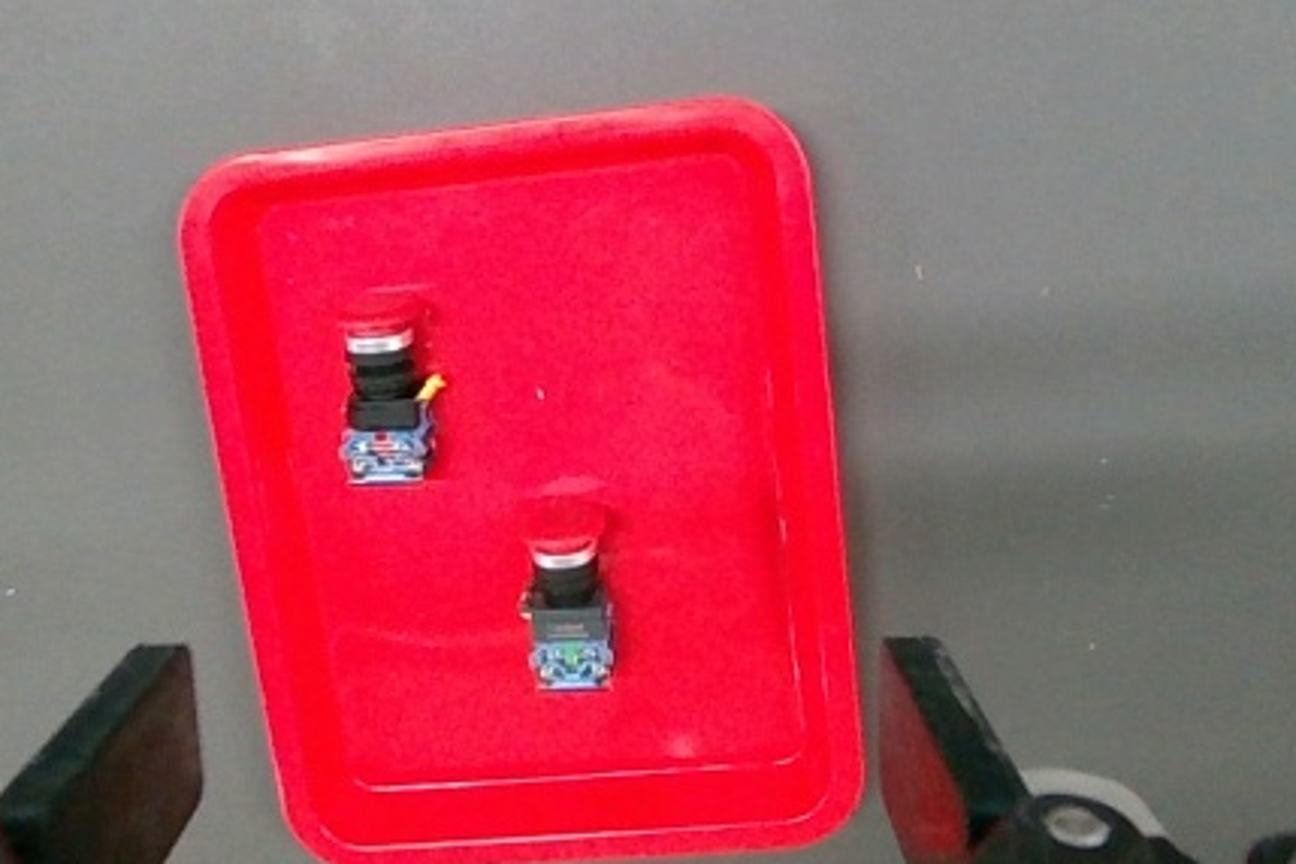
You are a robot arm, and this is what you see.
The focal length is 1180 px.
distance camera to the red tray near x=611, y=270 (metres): 0.508
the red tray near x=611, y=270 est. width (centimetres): 26.6
